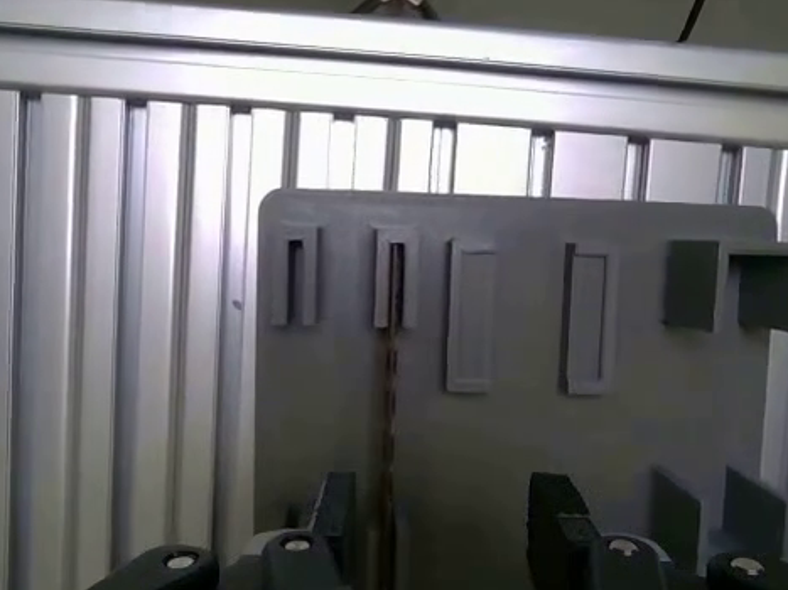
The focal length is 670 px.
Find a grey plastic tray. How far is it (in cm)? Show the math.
Location: (584, 337)
Edge pixels: (257, 425), (760, 443)
Apparent size = sqrt((760 - 257)^2 + (443 - 425)^2) = 503 px
Actual size: about 20.5 cm
Distance from the camera = focal length * actual size / apparent size = 670 * 20.5 / 503 = 27.3 cm
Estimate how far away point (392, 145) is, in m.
0.26
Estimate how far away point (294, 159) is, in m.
0.26
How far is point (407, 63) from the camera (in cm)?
26.1
